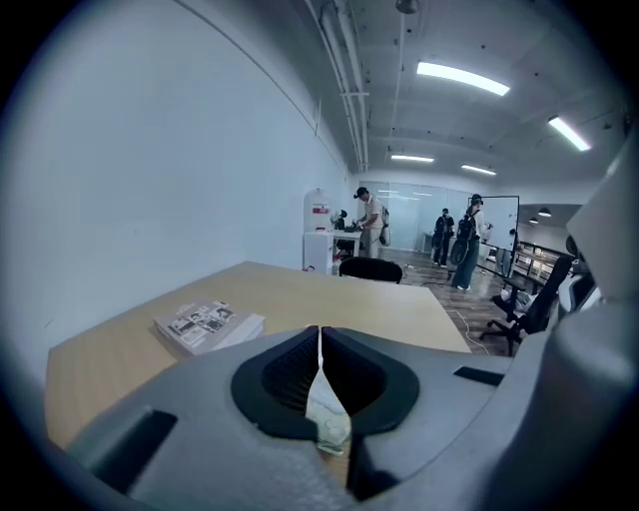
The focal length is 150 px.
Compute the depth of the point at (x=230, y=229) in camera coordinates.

77.3 cm

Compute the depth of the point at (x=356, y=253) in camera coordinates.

233.8 cm

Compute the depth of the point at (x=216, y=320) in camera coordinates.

32.0 cm

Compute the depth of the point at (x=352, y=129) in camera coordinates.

240.3 cm

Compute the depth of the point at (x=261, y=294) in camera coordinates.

53.5 cm

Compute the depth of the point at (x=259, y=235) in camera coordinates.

102.6 cm

